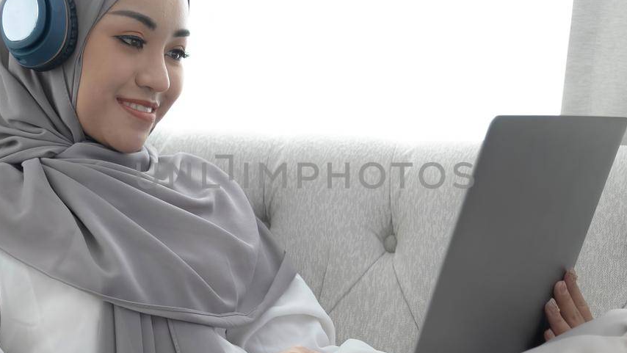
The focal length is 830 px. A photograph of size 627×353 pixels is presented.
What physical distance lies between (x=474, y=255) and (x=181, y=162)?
30.5 inches

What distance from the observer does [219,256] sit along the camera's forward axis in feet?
4.15

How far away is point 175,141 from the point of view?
1.60 m

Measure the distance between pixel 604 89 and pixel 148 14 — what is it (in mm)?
914

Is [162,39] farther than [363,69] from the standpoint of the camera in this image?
No

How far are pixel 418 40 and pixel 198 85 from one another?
1.85 ft

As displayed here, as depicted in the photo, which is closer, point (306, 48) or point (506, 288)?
point (506, 288)

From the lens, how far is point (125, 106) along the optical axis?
124 cm

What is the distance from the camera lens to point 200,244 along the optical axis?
126cm

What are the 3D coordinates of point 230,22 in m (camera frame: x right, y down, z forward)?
(-0.21, -0.38, 2.05)

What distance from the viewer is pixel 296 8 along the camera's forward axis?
1999 mm

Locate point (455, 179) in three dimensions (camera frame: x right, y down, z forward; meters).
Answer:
(0.25, 0.01, 1.46)

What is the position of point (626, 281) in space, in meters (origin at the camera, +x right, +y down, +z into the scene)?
(0.51, 0.17, 1.36)

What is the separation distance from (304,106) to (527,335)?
3.39 ft

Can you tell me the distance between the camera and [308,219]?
59.0 inches

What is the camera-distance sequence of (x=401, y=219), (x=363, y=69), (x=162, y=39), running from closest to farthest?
(x=162, y=39) → (x=401, y=219) → (x=363, y=69)

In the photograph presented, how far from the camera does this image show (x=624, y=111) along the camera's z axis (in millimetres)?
1621

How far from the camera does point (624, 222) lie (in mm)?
1374

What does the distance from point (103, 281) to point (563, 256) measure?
606mm

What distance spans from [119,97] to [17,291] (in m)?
0.33

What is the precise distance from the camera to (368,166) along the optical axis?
4.92 ft

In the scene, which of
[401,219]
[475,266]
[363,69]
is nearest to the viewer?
[475,266]

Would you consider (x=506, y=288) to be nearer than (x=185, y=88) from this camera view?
Yes
